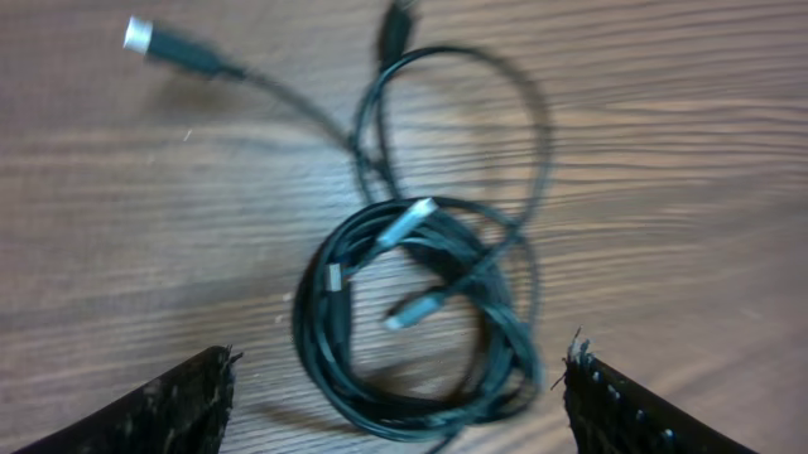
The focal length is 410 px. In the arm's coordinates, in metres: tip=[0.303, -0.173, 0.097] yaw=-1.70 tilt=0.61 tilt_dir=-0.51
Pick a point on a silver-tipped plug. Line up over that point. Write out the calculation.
Silver-tipped plug: pixel (139, 30)
Going straight down, the gripper lands at: (353, 323)
Error right in the picture ≈ -0.080 m
Error up in the picture ≈ 0.107 m
Picture right, in the arm's axes = (cos(yaw), sin(yaw)) = (cos(-1.70), sin(-1.70)) = (-0.129, -0.992)
Picture up, in the arm's axes = (-sin(yaw), cos(yaw)) = (0.992, -0.129)
Move = error right × picture right + error up × picture up = -0.080 × (-0.129, -0.992) + 0.107 × (0.992, -0.129) = (0.116, 0.066) m
New position = tip + move = (0.303, -0.173) + (0.116, 0.066) = (0.419, -0.107) m
Length of the move = √(0.116² + 0.066²) = 0.133 m
Lined up before the move (within 0.02 m)? 0.133 ≥ 0.02, so no
